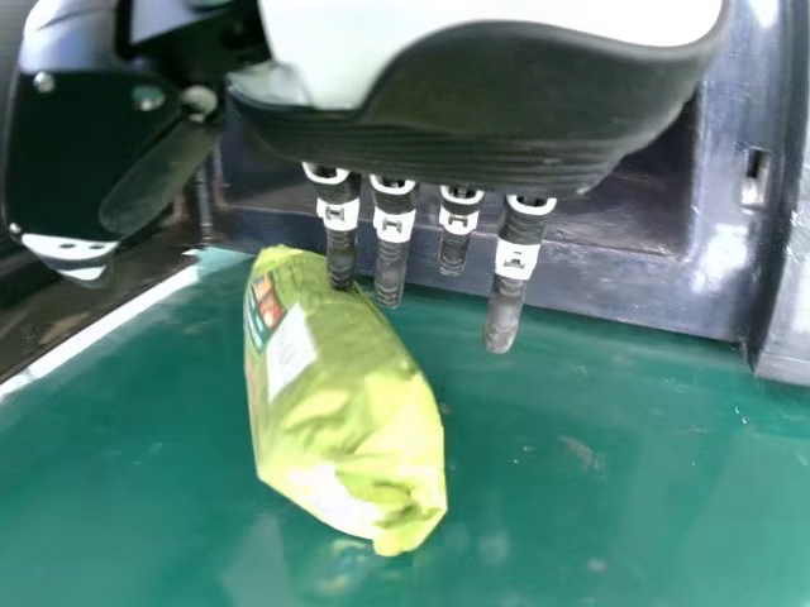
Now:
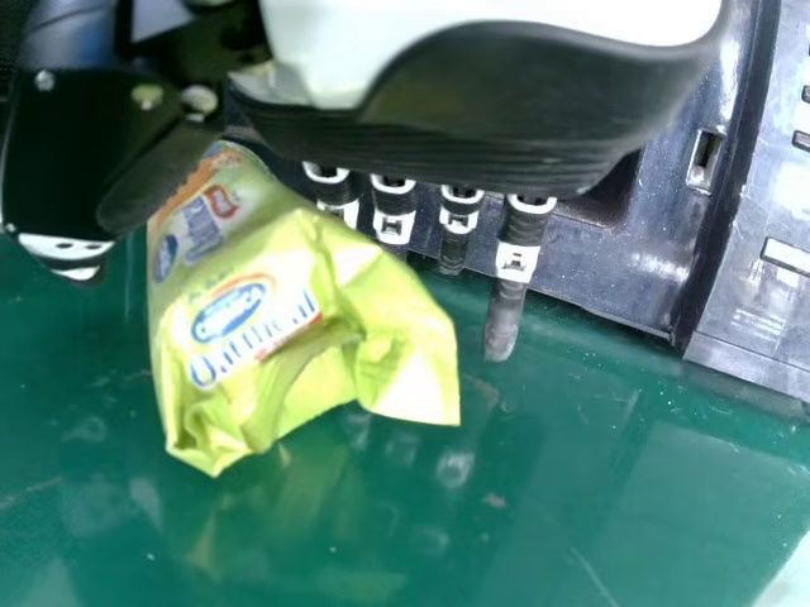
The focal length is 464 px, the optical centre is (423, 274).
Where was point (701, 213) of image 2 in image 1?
[758, 230]
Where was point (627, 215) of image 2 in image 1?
[688, 242]
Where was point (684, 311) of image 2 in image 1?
[751, 327]
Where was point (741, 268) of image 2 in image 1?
[798, 290]
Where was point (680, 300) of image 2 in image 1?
[746, 315]
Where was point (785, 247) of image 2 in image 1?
out of view
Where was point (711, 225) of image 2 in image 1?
[769, 242]
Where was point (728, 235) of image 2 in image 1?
[784, 262]
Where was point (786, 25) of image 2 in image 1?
out of view
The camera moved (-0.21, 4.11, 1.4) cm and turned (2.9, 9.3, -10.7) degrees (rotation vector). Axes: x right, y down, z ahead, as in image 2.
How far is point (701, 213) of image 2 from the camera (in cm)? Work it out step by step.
Match in image 1: (758, 230)
Lens distortion: too large to triangulate
Depth by eye ≈ 17.7 cm
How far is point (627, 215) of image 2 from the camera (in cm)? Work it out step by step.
Match in image 1: (688, 242)
Lens distortion: too large to triangulate
Depth by eye ≈ 19.1 cm
